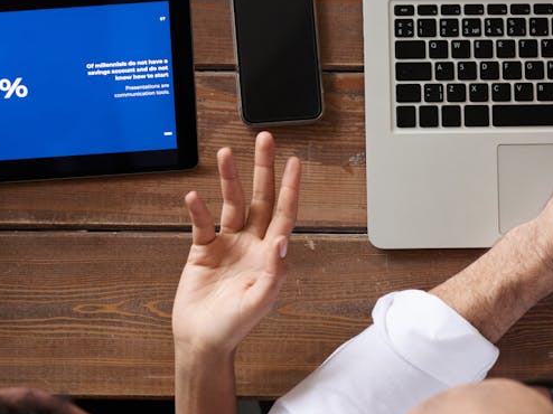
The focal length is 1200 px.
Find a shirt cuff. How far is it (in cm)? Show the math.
Location: (433, 337)
Opposite edges: (376, 301), (487, 372)
Size in pixels = √((487 - 376)² + (372 - 301)²) = 132 px
True size ≈ 10.2 cm
Distance from the camera = focal length × true size / size in pixels = 1200 × 10.2 / 132 = 92.7 cm
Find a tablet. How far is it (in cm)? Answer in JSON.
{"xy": [43, 82], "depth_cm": 99.6}
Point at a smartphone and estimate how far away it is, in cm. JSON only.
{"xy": [275, 39], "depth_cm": 101.4}
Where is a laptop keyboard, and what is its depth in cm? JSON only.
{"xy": [518, 66], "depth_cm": 99.2}
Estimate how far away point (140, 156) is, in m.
1.005
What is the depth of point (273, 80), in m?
1.009
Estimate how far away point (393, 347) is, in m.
0.934
